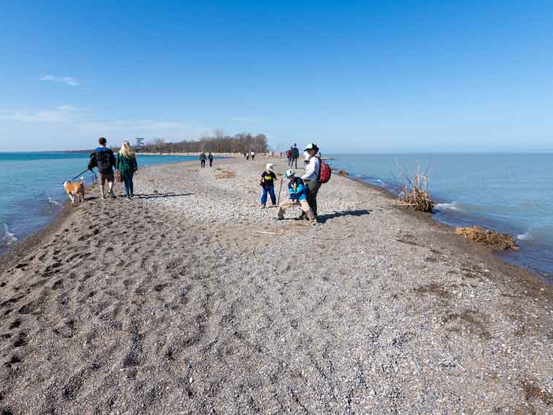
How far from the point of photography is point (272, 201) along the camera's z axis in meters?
13.7

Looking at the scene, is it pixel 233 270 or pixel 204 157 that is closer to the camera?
pixel 233 270

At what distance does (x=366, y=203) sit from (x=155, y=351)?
1369cm

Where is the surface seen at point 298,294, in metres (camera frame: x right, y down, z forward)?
(0.38, 1.59, 5.48)

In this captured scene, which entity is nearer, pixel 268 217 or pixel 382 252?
pixel 382 252

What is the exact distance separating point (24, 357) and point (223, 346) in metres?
2.44

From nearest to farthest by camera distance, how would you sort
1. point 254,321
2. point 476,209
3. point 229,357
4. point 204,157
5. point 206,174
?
point 229,357, point 254,321, point 476,209, point 206,174, point 204,157

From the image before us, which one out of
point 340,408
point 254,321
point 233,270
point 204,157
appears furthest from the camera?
point 204,157

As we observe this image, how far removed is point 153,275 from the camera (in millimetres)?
5808

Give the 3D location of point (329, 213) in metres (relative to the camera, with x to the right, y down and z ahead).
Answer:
(2.11, 0.27, 12.59)

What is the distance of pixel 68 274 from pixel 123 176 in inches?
342

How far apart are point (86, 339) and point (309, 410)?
2999mm

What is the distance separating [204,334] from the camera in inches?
162

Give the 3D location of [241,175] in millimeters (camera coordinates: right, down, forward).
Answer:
(-3556, -3118, 29241)

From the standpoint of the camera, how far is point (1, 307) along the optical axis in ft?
14.9

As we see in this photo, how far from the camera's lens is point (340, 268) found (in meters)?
6.75

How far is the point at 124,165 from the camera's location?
12.9m

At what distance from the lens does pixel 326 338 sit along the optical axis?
424 centimetres

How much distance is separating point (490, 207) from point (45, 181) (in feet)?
123

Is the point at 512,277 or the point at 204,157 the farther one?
the point at 204,157

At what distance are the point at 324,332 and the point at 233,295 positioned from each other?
1758 millimetres

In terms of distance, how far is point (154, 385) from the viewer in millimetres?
3142

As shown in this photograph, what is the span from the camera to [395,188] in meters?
28.0
